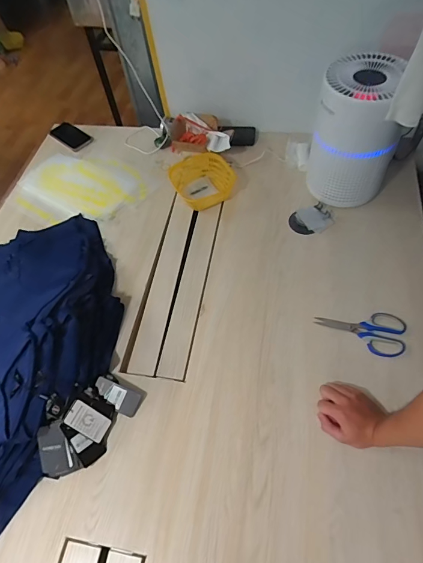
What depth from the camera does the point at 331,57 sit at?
41.93 inches

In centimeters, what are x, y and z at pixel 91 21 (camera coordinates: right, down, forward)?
(-53.3, -115.3, 163.7)

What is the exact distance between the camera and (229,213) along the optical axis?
3.317 feet

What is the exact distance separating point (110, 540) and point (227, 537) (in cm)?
20.4

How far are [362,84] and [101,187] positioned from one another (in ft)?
2.36

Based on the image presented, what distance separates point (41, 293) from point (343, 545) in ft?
2.44

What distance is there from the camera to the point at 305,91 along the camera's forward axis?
1.27 metres

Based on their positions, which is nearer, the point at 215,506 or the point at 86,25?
the point at 215,506

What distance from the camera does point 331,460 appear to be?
2.220 ft

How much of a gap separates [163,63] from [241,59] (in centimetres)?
25.1

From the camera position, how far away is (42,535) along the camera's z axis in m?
0.65

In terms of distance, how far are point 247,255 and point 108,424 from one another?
50.1cm

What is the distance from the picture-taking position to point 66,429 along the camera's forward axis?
68.2cm

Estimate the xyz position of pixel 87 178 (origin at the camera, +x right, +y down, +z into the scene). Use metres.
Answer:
(-0.373, -0.310, 1.111)

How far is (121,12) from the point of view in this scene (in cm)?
111.8

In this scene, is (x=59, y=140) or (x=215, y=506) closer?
(x=215, y=506)

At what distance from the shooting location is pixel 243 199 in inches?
40.36

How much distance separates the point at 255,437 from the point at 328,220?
0.56 meters

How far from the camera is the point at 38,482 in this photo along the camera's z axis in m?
0.69

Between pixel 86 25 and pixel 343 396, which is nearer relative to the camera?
pixel 343 396

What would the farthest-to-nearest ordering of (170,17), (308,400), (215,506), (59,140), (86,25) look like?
(86,25) > (59,140) > (170,17) > (308,400) > (215,506)

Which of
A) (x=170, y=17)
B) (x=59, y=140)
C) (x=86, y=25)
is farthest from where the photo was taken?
(x=86, y=25)

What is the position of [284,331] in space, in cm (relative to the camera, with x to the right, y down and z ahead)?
(16.1, 10.9, 81.6)
